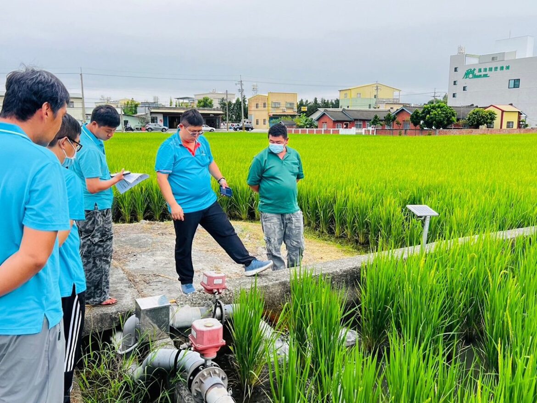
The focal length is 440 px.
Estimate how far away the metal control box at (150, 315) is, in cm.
221.1
